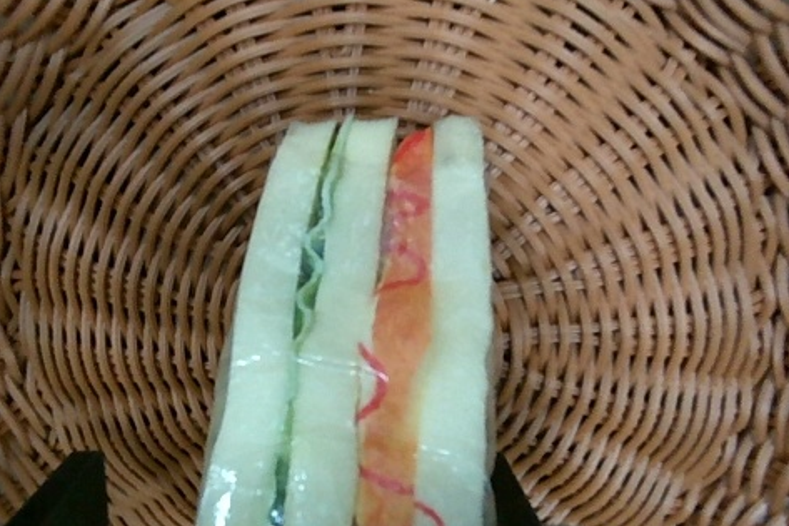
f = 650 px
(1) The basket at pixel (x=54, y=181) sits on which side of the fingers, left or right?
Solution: Confirmed: left.
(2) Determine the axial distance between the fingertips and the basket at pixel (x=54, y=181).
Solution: Still 3.3 cm.
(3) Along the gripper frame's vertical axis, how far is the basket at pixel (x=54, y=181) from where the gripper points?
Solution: Move the gripper 7.0 cm up.
